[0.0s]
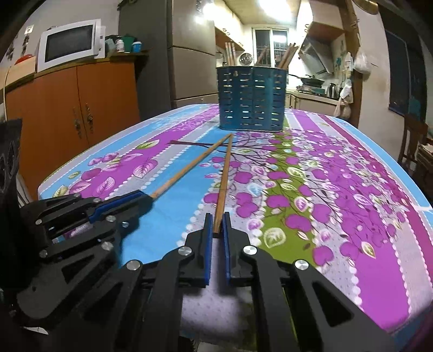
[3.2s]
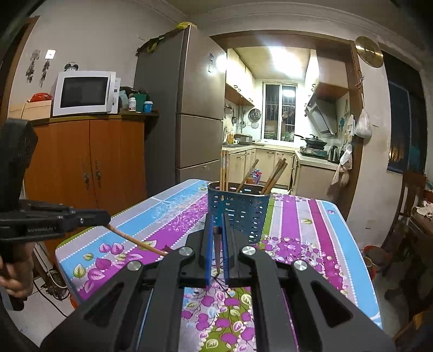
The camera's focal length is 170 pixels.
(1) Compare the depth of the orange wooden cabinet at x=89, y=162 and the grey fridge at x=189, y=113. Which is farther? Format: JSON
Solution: {"result": "grey fridge"}
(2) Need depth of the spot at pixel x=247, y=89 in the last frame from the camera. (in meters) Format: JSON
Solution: {"result_m": 2.772}
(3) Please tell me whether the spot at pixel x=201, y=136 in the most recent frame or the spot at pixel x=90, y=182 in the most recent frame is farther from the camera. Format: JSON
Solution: {"result": "spot at pixel x=201, y=136 in the most recent frame"}
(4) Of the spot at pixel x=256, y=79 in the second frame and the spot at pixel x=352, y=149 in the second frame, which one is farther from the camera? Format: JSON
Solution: {"result": "spot at pixel x=256, y=79 in the second frame"}
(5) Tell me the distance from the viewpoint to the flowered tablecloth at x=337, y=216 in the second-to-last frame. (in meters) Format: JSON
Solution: {"result_m": 0.127}
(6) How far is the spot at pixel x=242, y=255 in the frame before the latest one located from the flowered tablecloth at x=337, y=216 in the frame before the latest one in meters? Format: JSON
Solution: {"result_m": 0.117}
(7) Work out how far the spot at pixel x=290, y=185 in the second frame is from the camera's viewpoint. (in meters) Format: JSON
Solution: {"result_m": 2.746}
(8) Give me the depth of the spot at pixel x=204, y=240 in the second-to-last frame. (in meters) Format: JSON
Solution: {"result_m": 0.088}
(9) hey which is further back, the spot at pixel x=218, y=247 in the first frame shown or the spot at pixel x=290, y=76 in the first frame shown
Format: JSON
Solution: {"result": "spot at pixel x=290, y=76 in the first frame shown"}
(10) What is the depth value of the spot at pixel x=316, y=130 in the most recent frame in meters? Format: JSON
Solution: {"result_m": 2.921}
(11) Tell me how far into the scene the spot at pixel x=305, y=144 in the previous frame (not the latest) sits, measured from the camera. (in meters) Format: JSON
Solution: {"result_m": 0.279}
